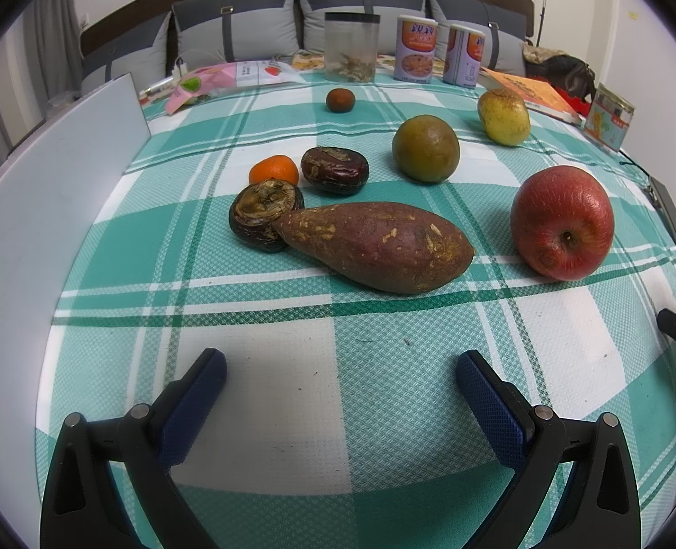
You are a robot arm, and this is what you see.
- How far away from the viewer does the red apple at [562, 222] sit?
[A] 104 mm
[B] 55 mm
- [A] 104 mm
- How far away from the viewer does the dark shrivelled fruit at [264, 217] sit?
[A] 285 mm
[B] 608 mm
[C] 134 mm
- [C] 134 mm
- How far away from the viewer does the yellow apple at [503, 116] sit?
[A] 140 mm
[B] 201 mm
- [B] 201 mm
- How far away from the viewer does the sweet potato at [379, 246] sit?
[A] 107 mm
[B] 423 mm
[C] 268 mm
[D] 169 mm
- [A] 107 mm
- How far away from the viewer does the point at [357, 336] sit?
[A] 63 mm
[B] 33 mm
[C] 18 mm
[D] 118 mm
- [D] 118 mm
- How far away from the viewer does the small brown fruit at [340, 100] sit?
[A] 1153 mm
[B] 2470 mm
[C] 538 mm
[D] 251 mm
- [D] 251 mm
